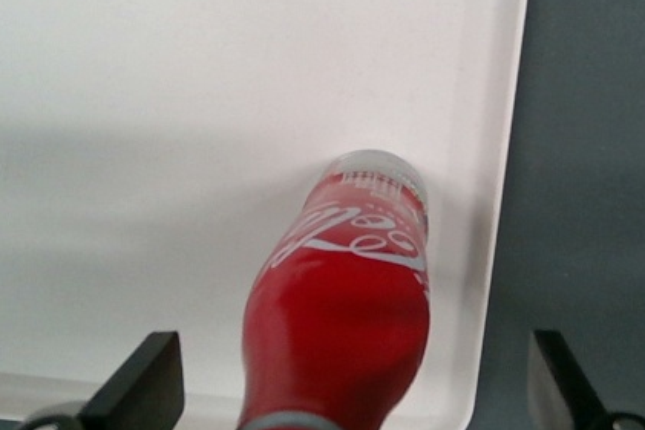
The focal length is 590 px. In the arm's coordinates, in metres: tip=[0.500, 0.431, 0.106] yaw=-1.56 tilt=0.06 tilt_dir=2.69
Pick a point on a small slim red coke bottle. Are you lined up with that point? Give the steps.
Small slim red coke bottle: pixel (350, 294)
Going straight down, the gripper lands at: (350, 342)
Gap right in the image ≈ 0.001 m
Gap up in the image ≈ 0.016 m
Image right, in the arm's axes = (cos(yaw), sin(yaw)) = (cos(-1.56), sin(-1.56)) = (0.011, -1.000)
Image up, in the arm's axes = (-sin(yaw), cos(yaw)) = (1.000, 0.011)
Move = gap right × image right + gap up × image up = 0.001 × (0.011, -1.000) + 0.016 × (1.000, 0.011) = (0.016, -0.001) m
New position = tip + move = (0.500, 0.431) + (0.016, -0.001) = (0.516, 0.430) m
Length of the move = √(0.016² + (-0.001)²) = 0.016 m
Lined up (within 0.02 m)? 0.016 < 0.02, so yes
